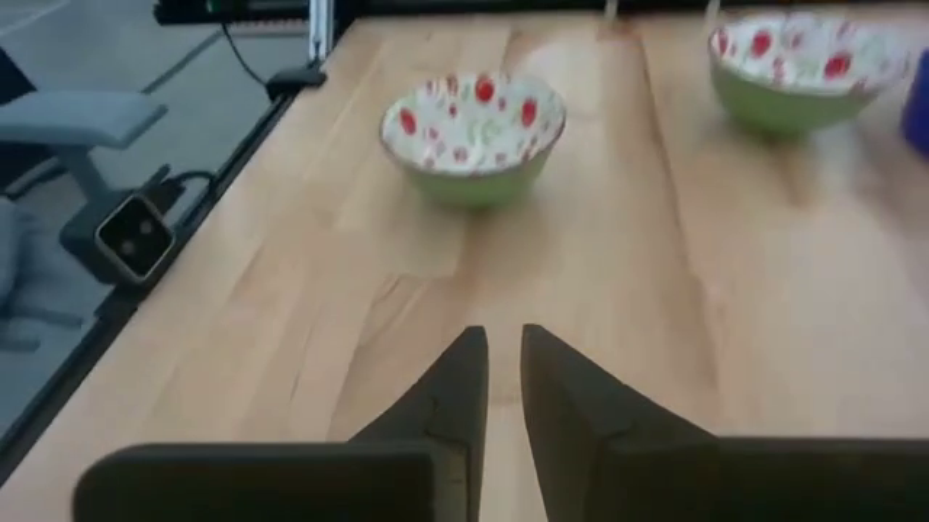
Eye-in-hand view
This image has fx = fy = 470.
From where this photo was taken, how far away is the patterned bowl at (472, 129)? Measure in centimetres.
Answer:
~34.7 cm
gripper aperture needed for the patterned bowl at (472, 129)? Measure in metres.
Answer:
~0.110 m
